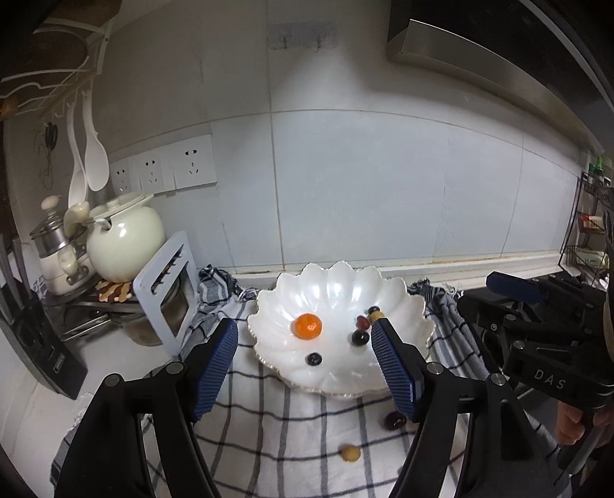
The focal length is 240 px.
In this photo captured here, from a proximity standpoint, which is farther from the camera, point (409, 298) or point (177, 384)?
point (409, 298)

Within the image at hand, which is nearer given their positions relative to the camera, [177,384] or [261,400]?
[177,384]

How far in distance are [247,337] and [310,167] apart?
0.316 metres

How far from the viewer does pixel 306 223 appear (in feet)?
1.437

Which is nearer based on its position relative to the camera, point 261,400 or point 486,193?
point 261,400

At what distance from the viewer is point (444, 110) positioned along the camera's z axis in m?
0.318

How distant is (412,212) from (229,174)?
13.97 inches

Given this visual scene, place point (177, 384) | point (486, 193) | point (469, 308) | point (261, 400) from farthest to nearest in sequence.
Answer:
point (486, 193) > point (261, 400) > point (469, 308) > point (177, 384)

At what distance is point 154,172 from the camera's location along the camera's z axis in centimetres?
36.3

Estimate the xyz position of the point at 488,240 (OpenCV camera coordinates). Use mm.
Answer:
(468, -50, 463)

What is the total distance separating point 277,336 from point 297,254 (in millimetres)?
176

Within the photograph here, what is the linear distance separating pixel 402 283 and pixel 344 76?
37.6 cm

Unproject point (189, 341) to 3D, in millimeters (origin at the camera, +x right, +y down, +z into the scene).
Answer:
(-192, 136, 344)

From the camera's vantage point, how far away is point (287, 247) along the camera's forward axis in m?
0.464

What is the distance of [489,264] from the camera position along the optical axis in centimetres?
48.3

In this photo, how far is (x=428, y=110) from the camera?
32.2cm

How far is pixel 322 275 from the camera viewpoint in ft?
1.499

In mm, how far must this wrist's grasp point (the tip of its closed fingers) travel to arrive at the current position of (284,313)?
280

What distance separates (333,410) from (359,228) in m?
0.324

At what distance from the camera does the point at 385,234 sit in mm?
454

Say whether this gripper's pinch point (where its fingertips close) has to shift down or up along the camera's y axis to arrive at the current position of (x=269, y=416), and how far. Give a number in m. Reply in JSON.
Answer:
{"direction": "down", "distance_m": 0.173}

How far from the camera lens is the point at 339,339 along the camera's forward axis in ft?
1.218

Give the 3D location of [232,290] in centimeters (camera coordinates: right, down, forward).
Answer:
(-14.7, 6.3, 46.6)

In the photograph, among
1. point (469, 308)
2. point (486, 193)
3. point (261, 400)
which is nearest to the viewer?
point (469, 308)

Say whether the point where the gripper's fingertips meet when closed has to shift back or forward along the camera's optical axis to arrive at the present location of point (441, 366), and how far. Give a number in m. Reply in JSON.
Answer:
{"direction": "back", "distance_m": 0.057}

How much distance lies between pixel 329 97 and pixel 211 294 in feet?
1.366

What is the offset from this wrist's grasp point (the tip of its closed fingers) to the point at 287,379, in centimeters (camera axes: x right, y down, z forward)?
(-2.0, 10.4, 11.8)
